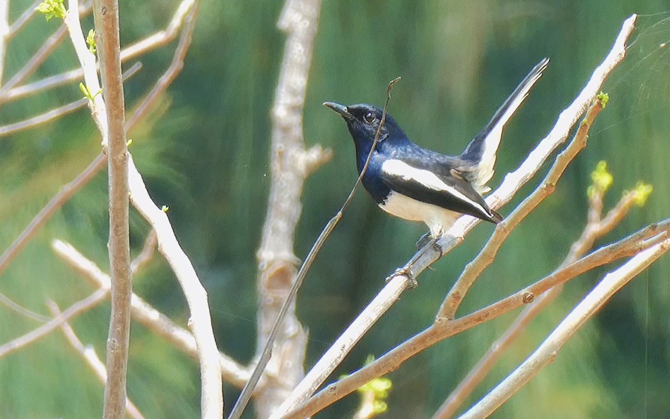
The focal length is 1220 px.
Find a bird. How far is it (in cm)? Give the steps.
Location: (427, 168)
Edge pixels: (358, 172), (494, 158)
Span in the image = √((494 − 358)² + (172 − 158)²) = 137 px
Real span ≈ 10.3 cm
Depth = focal length × real span / span in the image = 1220 × 10.3 / 137 = 91.7 cm
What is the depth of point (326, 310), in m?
1.16
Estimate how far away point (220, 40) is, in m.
1.11
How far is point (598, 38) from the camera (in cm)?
98.0
